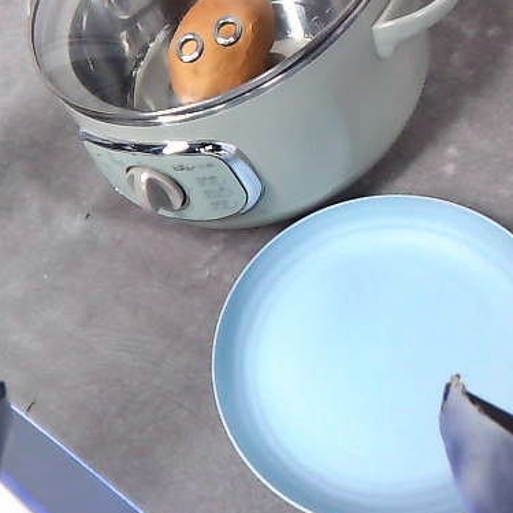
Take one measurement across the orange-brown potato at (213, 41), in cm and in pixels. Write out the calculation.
Real size ≈ 7.8 cm
Opposite edges: (168, 62), (273, 15)
Size in pixels = √((273 − 168)² + (62 − 15)²) = 115 px
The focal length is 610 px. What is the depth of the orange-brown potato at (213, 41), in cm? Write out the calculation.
Distance = focal length × real size / size in pixels = 610 × 7.8 / 115 = 41.4 cm
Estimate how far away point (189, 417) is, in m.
0.40
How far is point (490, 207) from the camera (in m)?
0.39
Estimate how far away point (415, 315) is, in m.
0.37
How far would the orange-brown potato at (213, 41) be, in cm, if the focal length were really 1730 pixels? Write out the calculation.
Distance = focal length × real size / size in pixels = 1730 × 7.8 / 115 = 117.3 cm
